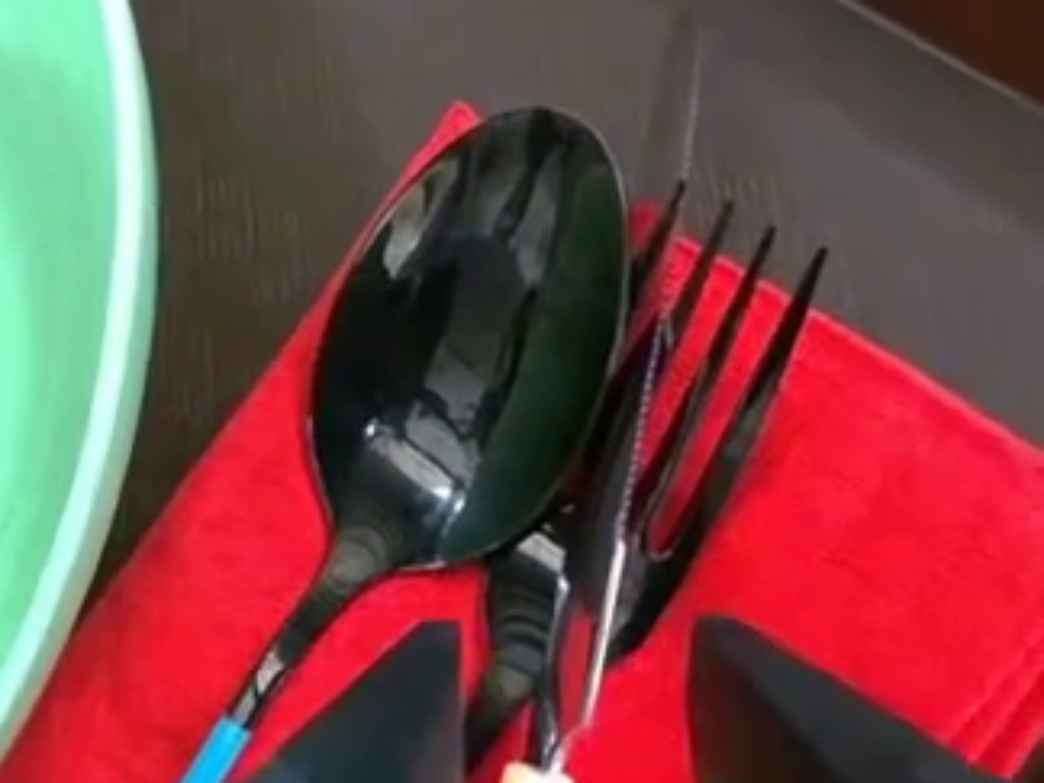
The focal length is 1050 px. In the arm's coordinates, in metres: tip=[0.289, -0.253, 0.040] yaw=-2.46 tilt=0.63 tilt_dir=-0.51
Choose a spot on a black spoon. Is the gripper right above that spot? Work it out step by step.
Black spoon: at (475, 317)
Spot straight below the gripper: (610, 672)
Offset right in the image ≈ -0.015 m
Offset up in the image ≈ 0.045 m
Image right, in the arm's axes = (cos(yaw), sin(yaw)) = (cos(-2.46), sin(-2.46)) = (-0.777, -0.630)
Image up, in the arm's axes = (-sin(yaw), cos(yaw)) = (0.630, -0.777)
Move = offset right × image right + offset up × image up = -0.015 × (-0.777, -0.630) + 0.045 × (0.630, -0.777) = (0.040, -0.026) m
Goal = tip + move = (0.289, -0.253) + (0.040, -0.026) = (0.329, -0.279) m
Length of the move = √(0.040² + (-0.026)²) = 0.048 m
Lined up (within 0.02 m)? 0.048 ≥ 0.02, so no
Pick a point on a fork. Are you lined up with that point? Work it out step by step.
Fork: at (526, 571)
Spot straight below the gripper: (610, 672)
Offset right in the image ≈ -0.011 m
Offset up in the image ≈ 0.013 m
Image right, in the arm's axes = (cos(yaw), sin(yaw)) = (cos(-2.46), sin(-2.46)) = (-0.777, -0.630)
Image up, in the arm's axes = (-sin(yaw), cos(yaw)) = (0.630, -0.777)
Move = offset right × image right + offset up × image up = -0.011 × (-0.777, -0.630) + 0.013 × (0.630, -0.777) = (0.017, -0.003) m
Goal = tip + move = (0.289, -0.253) + (0.017, -0.003) = (0.306, -0.256) m
Length of the move = √(0.017² + (-0.003)²) = 0.017 m
Lined up (within 0.02 m)? 0.017 < 0.02, so yes
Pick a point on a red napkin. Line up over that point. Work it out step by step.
Red napkin: at (919, 552)
Spot straight below the gripper: (610, 672)
Offset right in the image ≈ 0.040 m
Offset up in the image ≈ 0.014 m
Image right, in the arm's axes = (cos(yaw), sin(yaw)) = (cos(-2.46), sin(-2.46)) = (-0.777, -0.630)
Image up, in the arm's axes = (-sin(yaw), cos(yaw)) = (0.630, -0.777)
Move = offset right × image right + offset up × image up = 0.040 × (-0.777, -0.630) + 0.014 × (0.630, -0.777) = (-0.022, -0.036) m
Goal = tip + move = (0.289, -0.253) + (-0.022, -0.036) = (0.267, -0.289) m
Length of the move = √((-0.022)² + (-0.036)²) = 0.042 m
Lined up before moving (within 0.02 m)? 0.042 ≥ 0.02, so no
